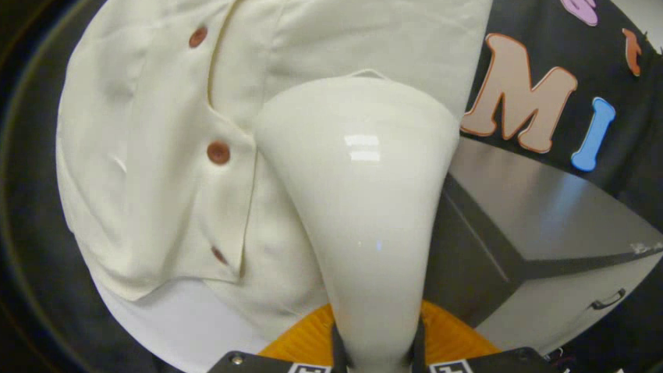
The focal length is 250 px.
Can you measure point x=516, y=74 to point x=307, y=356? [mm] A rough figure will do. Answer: 684 mm
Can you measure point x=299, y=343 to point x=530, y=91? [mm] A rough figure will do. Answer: 705 mm
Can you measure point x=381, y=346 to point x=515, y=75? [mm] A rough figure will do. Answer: 659 mm
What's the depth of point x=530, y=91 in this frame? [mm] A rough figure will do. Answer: 435 mm
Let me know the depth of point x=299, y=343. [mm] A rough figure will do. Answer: 86 mm
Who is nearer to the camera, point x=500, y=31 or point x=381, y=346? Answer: point x=381, y=346
